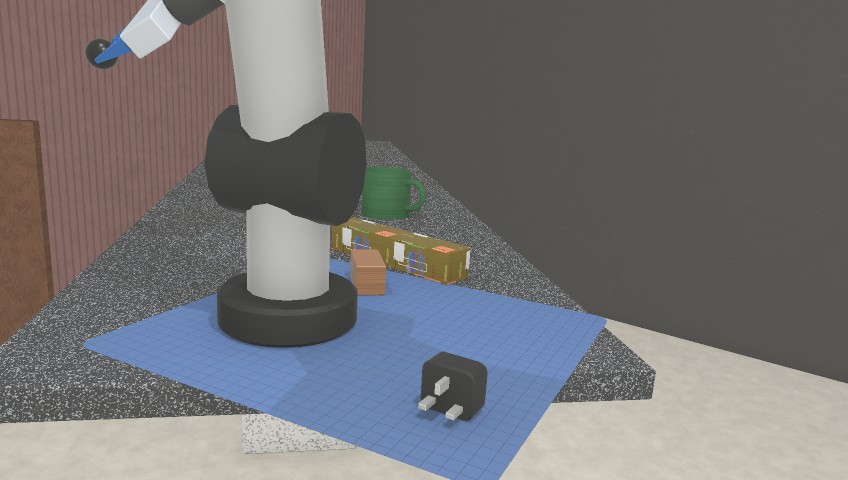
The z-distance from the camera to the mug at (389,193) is 1061 mm.
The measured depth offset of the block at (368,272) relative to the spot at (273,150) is 164 mm.
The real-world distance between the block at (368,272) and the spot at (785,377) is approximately 2694 mm.
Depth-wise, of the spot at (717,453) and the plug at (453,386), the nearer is the plug at (453,386).
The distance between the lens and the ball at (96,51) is 830 mm.
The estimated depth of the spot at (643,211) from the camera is 3143 mm.
